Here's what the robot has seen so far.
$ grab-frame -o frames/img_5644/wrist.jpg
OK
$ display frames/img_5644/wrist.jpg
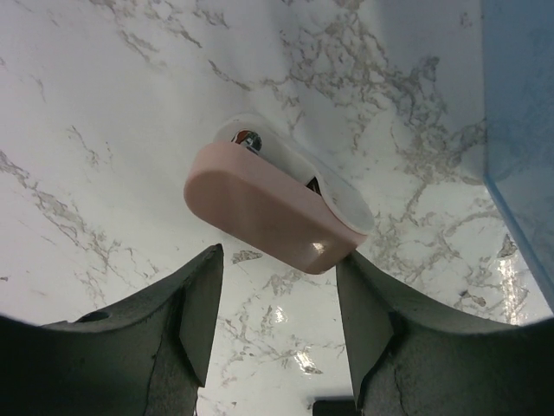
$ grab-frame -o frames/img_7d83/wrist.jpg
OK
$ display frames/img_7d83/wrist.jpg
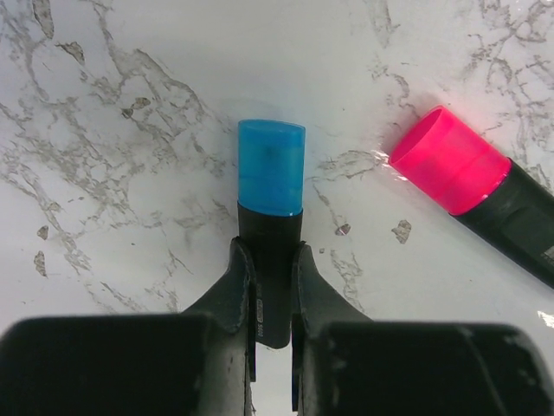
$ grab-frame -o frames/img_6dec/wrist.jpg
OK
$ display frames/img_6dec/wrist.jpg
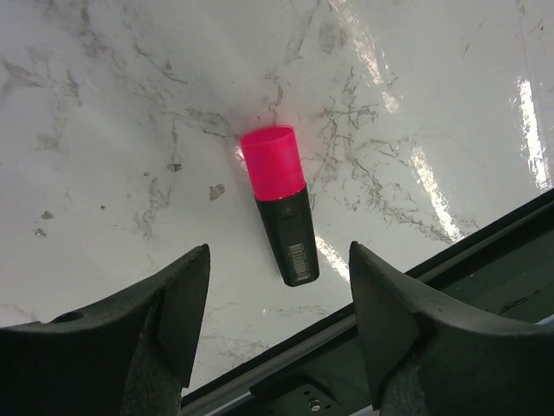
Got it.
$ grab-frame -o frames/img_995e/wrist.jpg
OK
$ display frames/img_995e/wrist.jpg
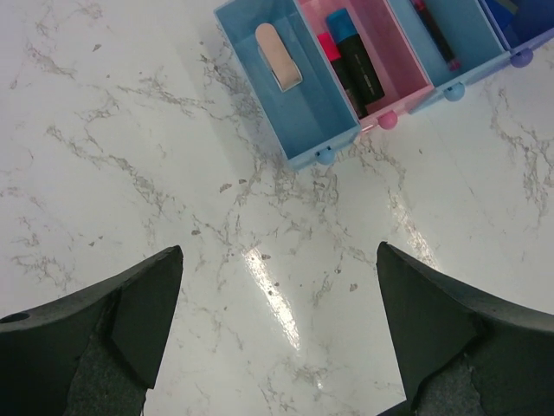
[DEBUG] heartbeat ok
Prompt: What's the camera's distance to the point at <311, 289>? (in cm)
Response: 38.4 centimetres

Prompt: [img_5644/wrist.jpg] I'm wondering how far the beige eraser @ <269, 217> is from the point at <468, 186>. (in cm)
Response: 7.6 centimetres

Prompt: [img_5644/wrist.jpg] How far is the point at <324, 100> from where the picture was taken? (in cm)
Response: 11.9 centimetres

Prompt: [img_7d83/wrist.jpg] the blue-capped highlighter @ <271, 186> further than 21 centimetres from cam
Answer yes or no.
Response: No

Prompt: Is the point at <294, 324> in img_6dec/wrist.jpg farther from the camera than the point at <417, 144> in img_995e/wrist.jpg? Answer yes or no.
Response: No

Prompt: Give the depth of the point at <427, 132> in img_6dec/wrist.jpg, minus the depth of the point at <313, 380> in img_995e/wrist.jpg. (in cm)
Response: -20.0 centimetres

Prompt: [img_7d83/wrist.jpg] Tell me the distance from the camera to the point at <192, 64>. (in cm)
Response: 12.7 centimetres

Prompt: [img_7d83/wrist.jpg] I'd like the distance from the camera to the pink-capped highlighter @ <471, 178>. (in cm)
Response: 11.5 centimetres

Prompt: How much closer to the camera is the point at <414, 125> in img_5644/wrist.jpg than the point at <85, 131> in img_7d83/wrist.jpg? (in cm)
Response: 2.5 centimetres

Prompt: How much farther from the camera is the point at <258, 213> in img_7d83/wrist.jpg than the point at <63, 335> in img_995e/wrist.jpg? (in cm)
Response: 6.1 centimetres

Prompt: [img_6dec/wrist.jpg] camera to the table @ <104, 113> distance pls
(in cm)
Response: 14.8 centimetres

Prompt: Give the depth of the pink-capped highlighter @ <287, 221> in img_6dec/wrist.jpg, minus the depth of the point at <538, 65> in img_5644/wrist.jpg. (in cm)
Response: 7.9 centimetres

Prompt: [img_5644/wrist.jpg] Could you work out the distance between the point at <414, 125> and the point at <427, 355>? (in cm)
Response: 8.6 centimetres

